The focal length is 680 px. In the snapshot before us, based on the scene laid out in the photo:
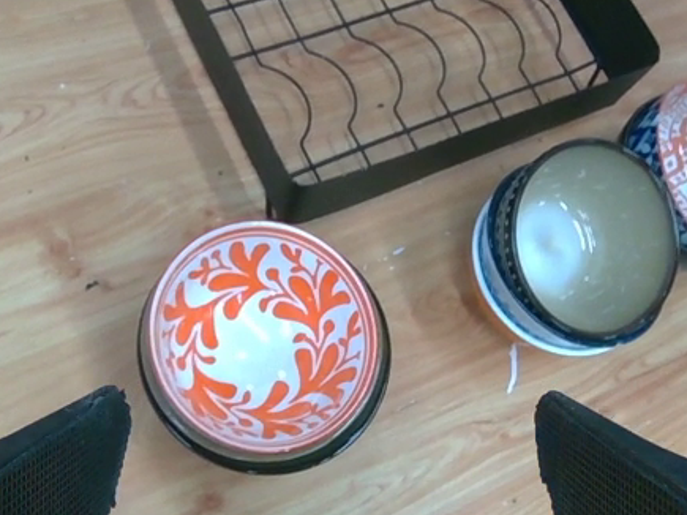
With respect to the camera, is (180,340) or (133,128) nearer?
(180,340)

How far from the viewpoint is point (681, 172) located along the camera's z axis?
0.421 metres

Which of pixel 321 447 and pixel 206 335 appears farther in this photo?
pixel 206 335

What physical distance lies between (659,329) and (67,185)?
0.407 m

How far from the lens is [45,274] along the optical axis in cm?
40.0

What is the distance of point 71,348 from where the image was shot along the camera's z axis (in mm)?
388

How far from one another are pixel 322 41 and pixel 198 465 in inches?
12.04

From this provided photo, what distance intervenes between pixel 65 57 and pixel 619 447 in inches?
17.54

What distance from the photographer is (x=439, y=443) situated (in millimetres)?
414

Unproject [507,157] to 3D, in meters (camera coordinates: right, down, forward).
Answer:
(0.118, -0.071, 0.500)

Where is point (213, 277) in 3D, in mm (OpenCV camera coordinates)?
(-68, 11, 356)

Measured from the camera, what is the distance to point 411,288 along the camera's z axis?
0.447 metres

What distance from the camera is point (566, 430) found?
4.96 inches

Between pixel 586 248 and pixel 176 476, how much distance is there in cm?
28.3

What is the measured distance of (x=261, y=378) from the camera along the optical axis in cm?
36.5

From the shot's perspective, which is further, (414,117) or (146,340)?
(414,117)

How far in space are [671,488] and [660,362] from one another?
42.0 cm

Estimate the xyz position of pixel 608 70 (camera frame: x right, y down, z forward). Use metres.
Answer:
(0.197, -0.138, 0.521)

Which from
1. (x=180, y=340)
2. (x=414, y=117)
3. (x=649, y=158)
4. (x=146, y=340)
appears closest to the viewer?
(x=146, y=340)

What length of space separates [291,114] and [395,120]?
0.243ft

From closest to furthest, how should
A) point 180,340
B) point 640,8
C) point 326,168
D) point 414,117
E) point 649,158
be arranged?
point 180,340 → point 649,158 → point 326,168 → point 414,117 → point 640,8

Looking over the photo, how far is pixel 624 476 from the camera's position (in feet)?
0.330

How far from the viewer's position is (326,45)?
501mm
